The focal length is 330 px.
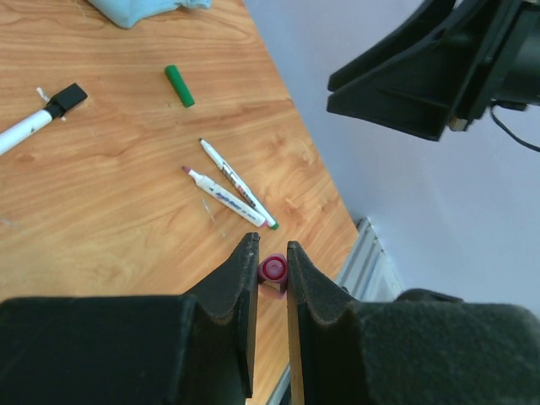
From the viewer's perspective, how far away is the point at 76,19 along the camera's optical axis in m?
0.265

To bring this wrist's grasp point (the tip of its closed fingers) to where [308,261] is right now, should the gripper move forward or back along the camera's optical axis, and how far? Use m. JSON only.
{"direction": "back", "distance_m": 0.035}

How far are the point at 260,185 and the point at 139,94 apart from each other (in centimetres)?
16.3

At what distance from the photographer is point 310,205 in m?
0.475

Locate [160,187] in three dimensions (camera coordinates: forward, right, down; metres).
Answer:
(0.278, -0.097, -0.015)

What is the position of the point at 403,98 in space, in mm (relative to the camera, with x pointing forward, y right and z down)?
(224, 88, -73)

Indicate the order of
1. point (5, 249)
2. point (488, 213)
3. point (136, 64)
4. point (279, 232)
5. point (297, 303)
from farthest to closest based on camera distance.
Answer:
point (488, 213) > point (279, 232) > point (136, 64) > point (5, 249) > point (297, 303)

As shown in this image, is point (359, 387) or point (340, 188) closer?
point (359, 387)

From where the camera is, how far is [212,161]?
34.0cm

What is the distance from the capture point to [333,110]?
0.783ft

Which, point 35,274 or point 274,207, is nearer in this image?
point 35,274

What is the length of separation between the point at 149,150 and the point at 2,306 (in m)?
0.267

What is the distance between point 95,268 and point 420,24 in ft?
0.935

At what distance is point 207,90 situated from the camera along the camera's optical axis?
371 mm

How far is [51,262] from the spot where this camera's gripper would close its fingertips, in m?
0.143

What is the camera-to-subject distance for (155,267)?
25.1cm

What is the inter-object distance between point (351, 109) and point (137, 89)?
19.0cm

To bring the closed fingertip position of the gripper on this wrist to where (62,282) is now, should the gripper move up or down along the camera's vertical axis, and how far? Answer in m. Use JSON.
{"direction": "down", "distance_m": 0.028}

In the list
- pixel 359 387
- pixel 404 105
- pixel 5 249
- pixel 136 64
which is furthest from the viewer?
pixel 136 64

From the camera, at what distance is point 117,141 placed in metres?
0.260

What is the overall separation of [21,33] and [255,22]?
16.32 inches

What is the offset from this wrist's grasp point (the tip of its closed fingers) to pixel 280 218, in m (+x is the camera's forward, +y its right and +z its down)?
(0.255, 0.007, -0.003)

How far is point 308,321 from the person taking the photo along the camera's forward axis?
6.1 centimetres

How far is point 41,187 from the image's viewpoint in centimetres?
20.6

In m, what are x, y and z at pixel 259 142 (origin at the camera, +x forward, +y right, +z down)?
(0.423, -0.020, -0.081)

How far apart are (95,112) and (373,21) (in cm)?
43.4
